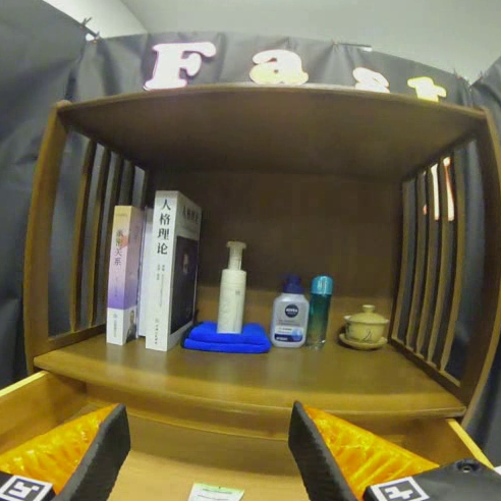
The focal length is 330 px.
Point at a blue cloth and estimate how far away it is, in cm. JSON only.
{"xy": [213, 341], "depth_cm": 51.1}
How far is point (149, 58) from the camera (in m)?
1.300
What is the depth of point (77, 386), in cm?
43.9
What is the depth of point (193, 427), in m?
0.441
